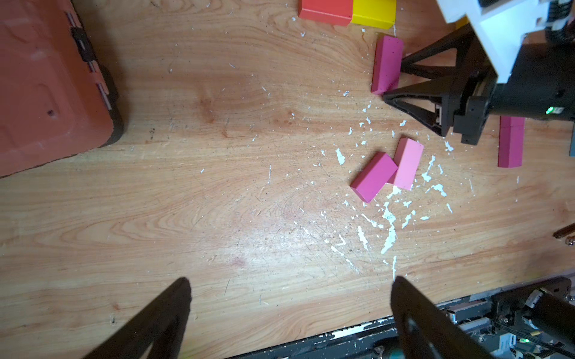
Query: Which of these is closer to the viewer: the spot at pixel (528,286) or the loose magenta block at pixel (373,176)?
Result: The loose magenta block at pixel (373,176), it seems.
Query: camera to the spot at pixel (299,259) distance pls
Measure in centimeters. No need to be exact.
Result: About 26 cm.
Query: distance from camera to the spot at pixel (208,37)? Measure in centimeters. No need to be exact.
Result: It's 21 cm away.
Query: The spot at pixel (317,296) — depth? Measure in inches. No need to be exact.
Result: It's roughly 11 in from the lens.
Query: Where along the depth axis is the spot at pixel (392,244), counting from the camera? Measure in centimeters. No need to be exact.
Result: That's 29 cm.
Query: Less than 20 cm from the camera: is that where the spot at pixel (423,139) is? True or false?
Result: false
